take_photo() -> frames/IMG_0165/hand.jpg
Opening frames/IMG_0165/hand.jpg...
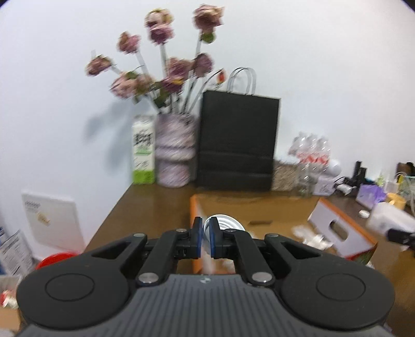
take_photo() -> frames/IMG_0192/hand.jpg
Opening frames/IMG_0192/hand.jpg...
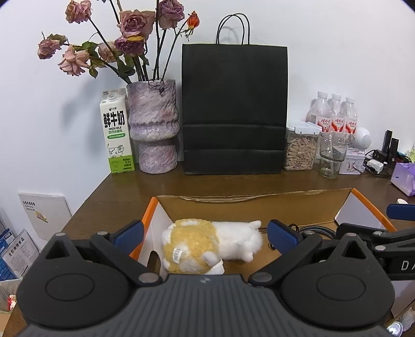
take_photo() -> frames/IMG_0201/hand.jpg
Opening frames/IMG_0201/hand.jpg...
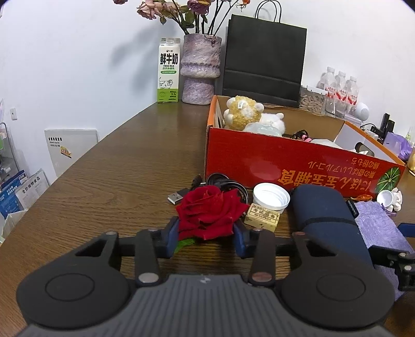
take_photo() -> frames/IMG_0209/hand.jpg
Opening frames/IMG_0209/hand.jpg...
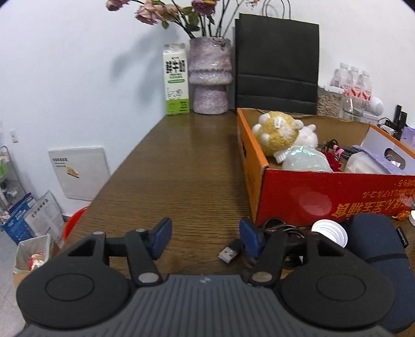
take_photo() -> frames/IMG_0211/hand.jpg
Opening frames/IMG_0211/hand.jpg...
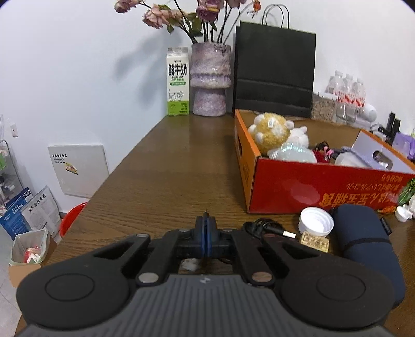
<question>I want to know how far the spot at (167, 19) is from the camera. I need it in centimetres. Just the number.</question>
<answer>39.7</answer>
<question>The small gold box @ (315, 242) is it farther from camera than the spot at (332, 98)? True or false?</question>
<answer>False.</answer>
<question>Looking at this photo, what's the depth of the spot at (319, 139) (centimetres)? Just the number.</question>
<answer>38.9</answer>
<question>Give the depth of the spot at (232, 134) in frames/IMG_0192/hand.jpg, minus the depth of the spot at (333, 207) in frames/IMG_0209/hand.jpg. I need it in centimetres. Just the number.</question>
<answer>29.6</answer>
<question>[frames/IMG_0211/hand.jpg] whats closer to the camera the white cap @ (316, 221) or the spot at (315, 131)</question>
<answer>white cap @ (316, 221)</answer>
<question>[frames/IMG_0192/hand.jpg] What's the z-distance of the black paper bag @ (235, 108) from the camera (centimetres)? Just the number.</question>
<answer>43.8</answer>
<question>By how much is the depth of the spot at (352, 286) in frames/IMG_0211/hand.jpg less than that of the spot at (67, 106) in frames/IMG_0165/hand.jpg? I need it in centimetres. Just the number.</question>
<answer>60.3</answer>
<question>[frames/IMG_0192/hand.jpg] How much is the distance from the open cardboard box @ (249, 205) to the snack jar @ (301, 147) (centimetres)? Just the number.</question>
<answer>29.8</answer>
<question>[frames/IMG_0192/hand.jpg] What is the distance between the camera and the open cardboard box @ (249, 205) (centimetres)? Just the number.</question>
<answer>27.7</answer>
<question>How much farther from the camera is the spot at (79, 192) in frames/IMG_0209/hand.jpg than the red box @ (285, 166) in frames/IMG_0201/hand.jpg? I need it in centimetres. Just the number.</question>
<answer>75.4</answer>
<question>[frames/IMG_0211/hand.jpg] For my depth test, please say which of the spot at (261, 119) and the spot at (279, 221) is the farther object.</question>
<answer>spot at (261, 119)</answer>
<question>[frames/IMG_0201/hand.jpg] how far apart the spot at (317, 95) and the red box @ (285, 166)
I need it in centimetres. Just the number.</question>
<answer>52.6</answer>
